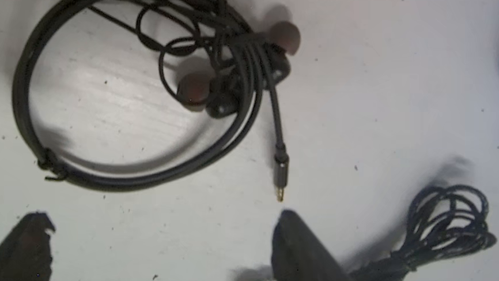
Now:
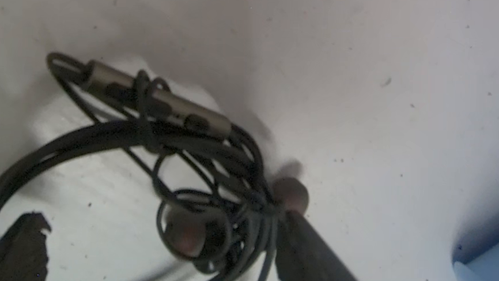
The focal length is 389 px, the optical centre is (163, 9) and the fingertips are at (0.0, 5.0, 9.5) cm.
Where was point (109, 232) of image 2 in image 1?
[131, 105]
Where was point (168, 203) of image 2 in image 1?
[165, 59]
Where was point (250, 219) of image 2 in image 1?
[231, 47]
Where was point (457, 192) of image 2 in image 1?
[480, 7]
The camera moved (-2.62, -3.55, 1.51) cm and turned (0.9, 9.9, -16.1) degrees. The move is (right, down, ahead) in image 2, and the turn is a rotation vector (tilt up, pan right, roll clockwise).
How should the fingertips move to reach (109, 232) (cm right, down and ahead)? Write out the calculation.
Match in image 1: (131, 105)
Lens distortion: small
With the camera's turn undone = (131, 105) rotated by (-0.9, -9.9, 16.1) degrees = (35, 92)
Shift in y = 92 - 232 = -140 px
Pixels from centre = 92 - 9 = 83 px
Depth = (focal length * move down - pixels from centre * move ahead) / shift = (389 * (-3.55) - 83 * 1.51) / (-140) = (-1380.95 - 125.33) / (-140) = -1506.28 / (-140) = 10.8 cm
Right of the camera ~ -1.5 cm
Down from the camera ~ 5.9 cm
Offset = (right, down, depth) - fingertips = (-1.5, 5.9, 10.8) - (0.0, 5.0, 9.5) = (-1.5, 0.9, 1.3) cm
Between the fingers? maybe
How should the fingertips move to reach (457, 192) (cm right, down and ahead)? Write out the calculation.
Match in image 1: (480, 7)
Lens distortion: small, but non-square pixels can throw off triangulation
Estimated depth ~ 15.1 cm
Right of the camera ~ 11.5 cm
Down from the camera ~ 6.7 cm
Offset = (right, down, depth) - fingertips = (11.5, 6.7, 15.1) - (0.0, 5.0, 9.5) = (11.5, 1.7, 5.6) cm
Between the fingers? no
